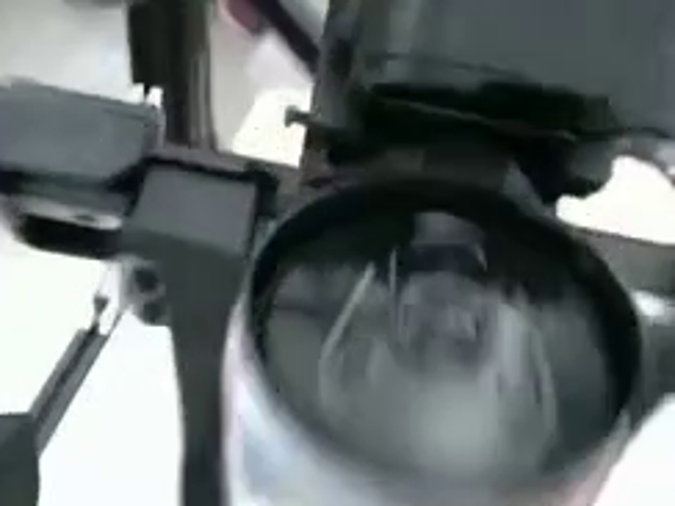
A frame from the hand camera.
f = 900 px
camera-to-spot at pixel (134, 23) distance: 52.6 centimetres
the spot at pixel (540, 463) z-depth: 11.7 centimetres
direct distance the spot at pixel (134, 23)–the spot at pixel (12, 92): 37.7 centimetres
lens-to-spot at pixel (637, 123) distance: 13.6 centimetres
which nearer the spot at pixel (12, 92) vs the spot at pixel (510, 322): the spot at pixel (510, 322)
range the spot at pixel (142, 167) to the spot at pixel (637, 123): 8.6 centimetres
